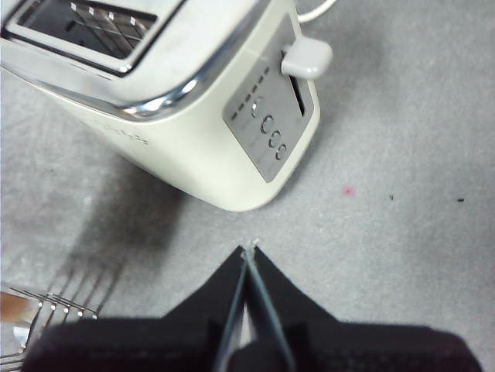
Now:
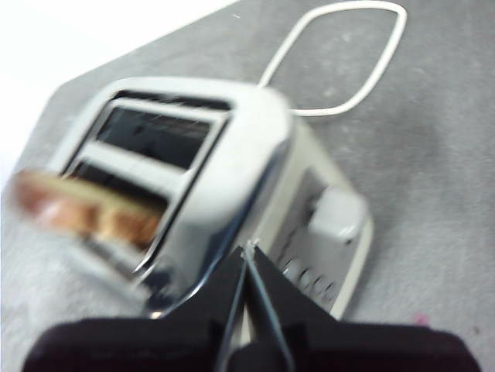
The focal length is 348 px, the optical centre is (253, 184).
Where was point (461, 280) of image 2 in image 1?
[384, 161]
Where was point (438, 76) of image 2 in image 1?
[390, 1]
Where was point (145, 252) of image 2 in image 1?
[126, 57]
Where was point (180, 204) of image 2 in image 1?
[166, 21]
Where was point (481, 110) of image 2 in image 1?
[420, 32]
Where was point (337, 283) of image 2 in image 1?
[287, 148]
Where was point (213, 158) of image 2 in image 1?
out of view
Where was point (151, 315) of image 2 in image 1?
[133, 109]
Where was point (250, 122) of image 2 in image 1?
out of view
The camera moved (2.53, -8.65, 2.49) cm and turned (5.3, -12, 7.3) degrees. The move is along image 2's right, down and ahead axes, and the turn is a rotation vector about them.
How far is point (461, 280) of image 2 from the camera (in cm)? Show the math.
In image 1: (384, 161)
Lens distortion: small
Without the rotation = (384, 161) rotated by (-5.3, 12, -7.3) degrees = (472, 169)
Parallax in y = 169 - 280 = -111 px
Pixels from centre = 169 - 184 = -15 px
Depth = (focal length × move down - pixels from centre × move ahead) / parallax = (348 × (-8.65) - (-15) × 2.49) / (-111) = (-3010.2 - (-37.35)) / (-111) = -2972.85 / (-111) = 26.8 cm
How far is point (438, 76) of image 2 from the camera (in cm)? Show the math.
In image 1: (390, 1)
Lens distortion: small
Without the rotation = (390, 1) rotated by (-5.3, 12, -7.3) degrees = (449, 3)
Parallax in y = 3 - 76 = -73 px
Pixels from centre = 3 - 184 = -181 px
Depth = (focal length × move down - pixels from centre × move ahead) / parallax = (348 × (-8.65) - (-181) × 2.49) / (-73) = (-3010.2 - (-450.69)) / (-73) = -2559.51 / (-73) = 35.1 cm
